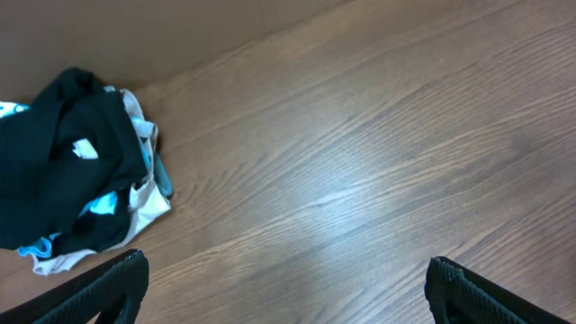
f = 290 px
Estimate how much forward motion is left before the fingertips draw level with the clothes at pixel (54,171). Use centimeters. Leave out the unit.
27.8

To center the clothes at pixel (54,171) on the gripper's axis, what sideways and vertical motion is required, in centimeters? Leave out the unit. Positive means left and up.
(32.0, -11.3)

